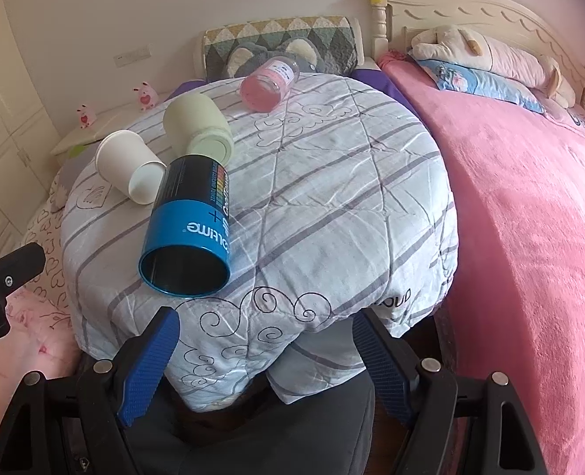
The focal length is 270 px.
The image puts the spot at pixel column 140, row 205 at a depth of 27 centimetres.
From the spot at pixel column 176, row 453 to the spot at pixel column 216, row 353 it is 20 centimetres.
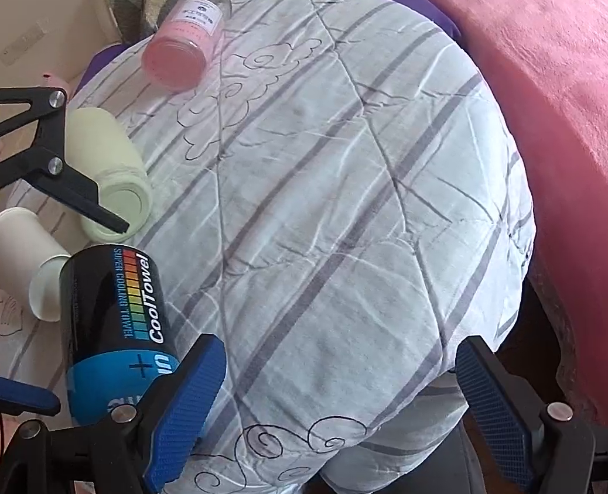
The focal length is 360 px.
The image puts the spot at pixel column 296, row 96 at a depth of 26 centimetres.
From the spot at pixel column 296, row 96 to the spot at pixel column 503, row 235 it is 18 centimetres.
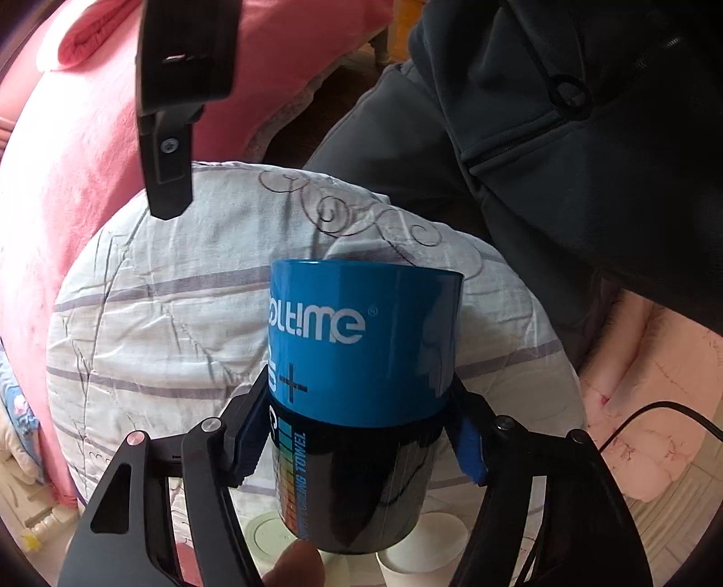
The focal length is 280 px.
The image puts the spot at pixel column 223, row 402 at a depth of 14 centimetres.
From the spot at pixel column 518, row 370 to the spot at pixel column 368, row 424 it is 11 centimetres.
